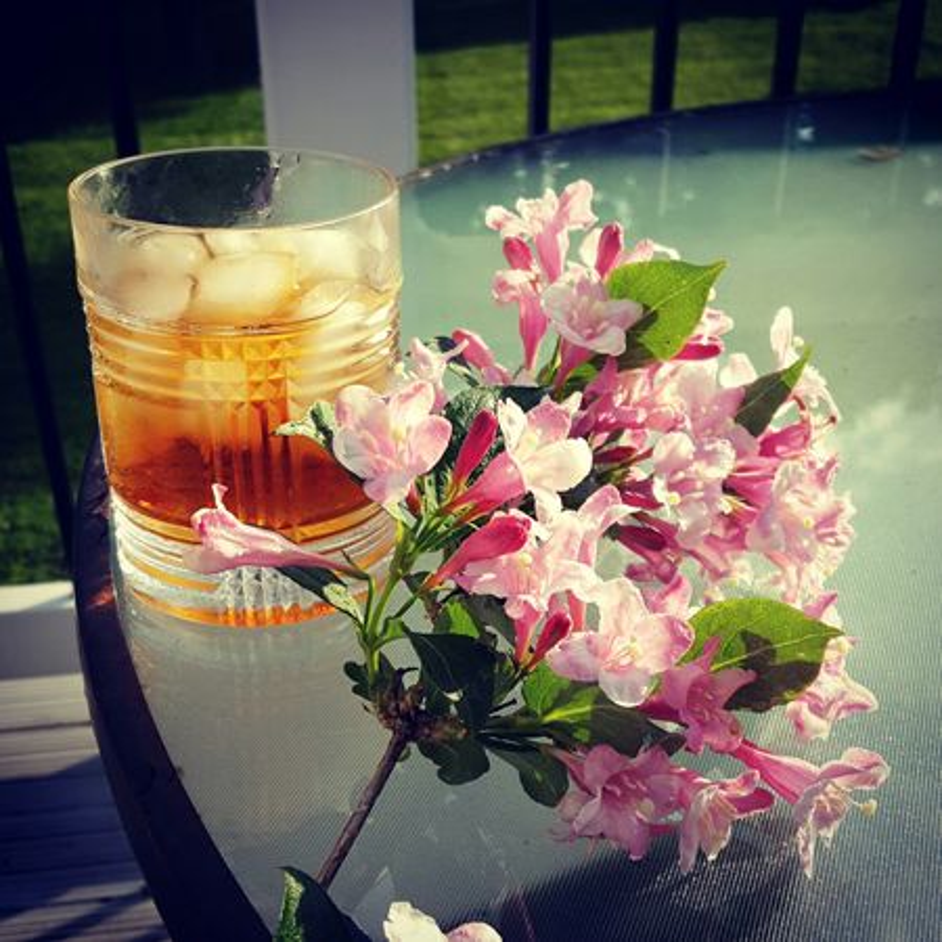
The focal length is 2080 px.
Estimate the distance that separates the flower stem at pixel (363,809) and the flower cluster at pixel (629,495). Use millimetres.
~97 millimetres.
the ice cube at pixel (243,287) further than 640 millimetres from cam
No.
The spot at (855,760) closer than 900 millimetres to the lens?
Yes.
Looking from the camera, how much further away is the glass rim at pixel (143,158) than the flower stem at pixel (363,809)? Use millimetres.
~103 millimetres.
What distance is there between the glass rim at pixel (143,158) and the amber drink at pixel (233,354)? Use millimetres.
~71 millimetres.
